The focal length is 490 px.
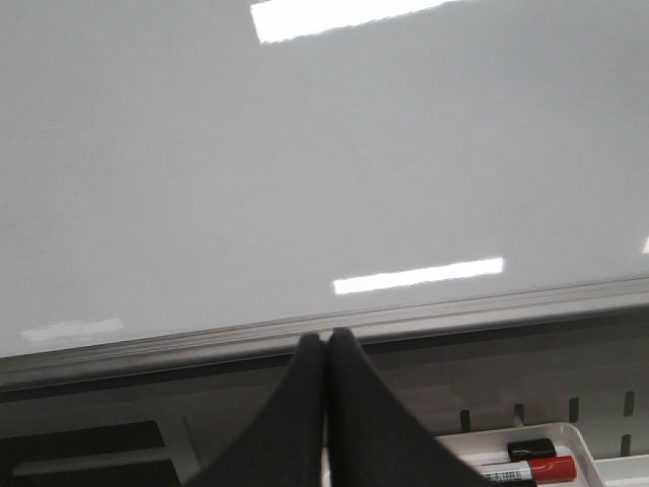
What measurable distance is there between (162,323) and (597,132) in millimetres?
293

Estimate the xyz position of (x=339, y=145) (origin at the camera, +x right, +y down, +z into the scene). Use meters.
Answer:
(0.007, -0.056, 0.319)

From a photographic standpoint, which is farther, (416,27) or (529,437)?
(529,437)

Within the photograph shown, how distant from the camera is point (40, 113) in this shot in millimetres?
347

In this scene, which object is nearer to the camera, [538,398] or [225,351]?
[225,351]

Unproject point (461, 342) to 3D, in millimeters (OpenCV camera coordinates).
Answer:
(81, 67, 303)

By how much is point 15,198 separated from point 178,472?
240 millimetres

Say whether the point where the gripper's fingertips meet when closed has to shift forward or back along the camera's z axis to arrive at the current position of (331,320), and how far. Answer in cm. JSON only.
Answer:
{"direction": "forward", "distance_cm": 18.7}

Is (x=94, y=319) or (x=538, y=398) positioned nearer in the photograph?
(x=94, y=319)

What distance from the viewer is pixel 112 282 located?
325mm

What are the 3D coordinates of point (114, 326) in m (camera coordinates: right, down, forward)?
(-0.138, 0.060, 0.321)

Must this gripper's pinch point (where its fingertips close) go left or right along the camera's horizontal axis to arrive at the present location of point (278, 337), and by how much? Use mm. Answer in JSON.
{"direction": "left", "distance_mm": 31}

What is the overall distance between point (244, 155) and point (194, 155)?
3.4 centimetres

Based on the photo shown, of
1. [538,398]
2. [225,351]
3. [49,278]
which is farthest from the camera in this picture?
[538,398]

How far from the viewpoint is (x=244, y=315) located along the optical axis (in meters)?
0.31

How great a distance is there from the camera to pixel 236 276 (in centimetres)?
31.5

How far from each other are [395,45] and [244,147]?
0.388ft

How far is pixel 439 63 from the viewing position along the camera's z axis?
1.042 feet

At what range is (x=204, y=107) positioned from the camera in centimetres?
33.3

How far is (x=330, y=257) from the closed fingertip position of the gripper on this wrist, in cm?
19.4

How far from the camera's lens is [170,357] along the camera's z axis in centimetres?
30.9

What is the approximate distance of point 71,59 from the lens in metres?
0.35

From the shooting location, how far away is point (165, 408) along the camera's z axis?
349 millimetres

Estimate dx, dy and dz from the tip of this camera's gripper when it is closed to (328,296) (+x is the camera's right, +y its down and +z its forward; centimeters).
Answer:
(-0.1, 0.8, 19.0)

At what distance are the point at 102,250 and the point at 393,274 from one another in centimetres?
19.1

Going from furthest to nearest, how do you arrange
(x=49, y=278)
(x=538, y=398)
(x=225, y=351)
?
(x=538, y=398), (x=49, y=278), (x=225, y=351)

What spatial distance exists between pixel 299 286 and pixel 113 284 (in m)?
0.12
